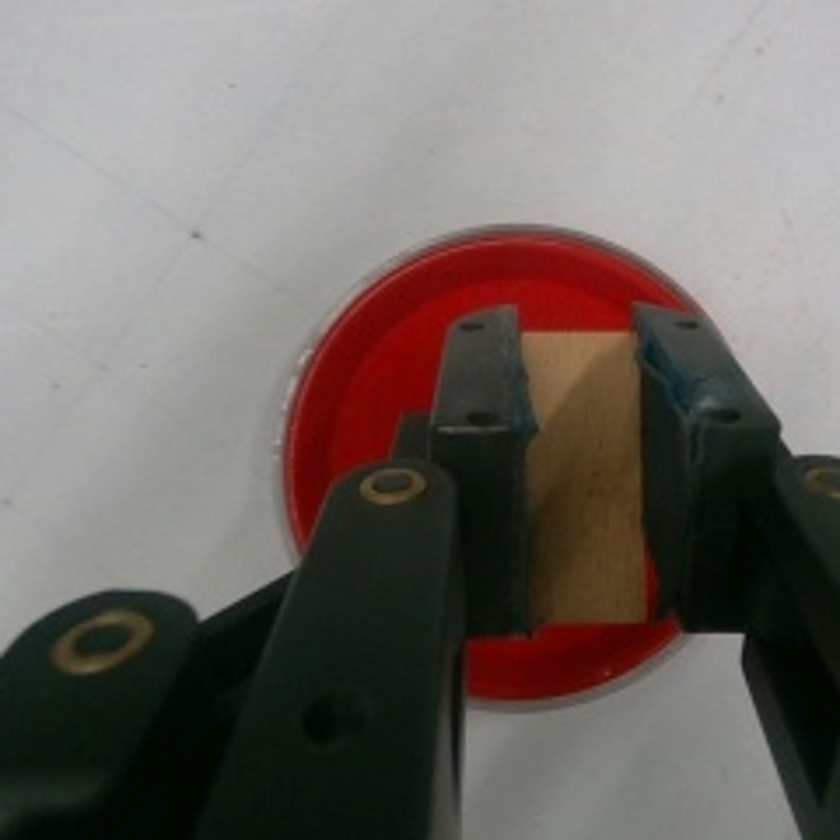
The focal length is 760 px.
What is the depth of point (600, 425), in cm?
9.6
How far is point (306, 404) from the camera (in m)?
0.12
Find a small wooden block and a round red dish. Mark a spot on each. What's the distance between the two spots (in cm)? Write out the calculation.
Small wooden block: pixel (579, 481), depth ≈ 9.6 cm
Round red dish: pixel (365, 404), depth ≈ 12.6 cm
Gap in the image plane ≈ 3.5 cm
Depth gap = 12.6 - 9.6 = 3.0 cm
Distance = √(gap in the image plane² + depth gap²) = √(3.5² + 3.0²) = 4.6 cm
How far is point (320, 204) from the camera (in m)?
0.14
